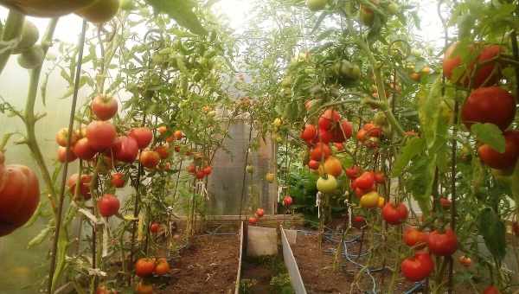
* **range to the ripe red tomato at 468,72 (cm):** 64
* **true width of the ripe red tomato at 468,72 (cm):** 8
* **length of the tomato cluster at 484,98 (cm):** 18
* **the tomato cluster at 484,98–the ripe red tomato at 468,72 distance (cm):** 5
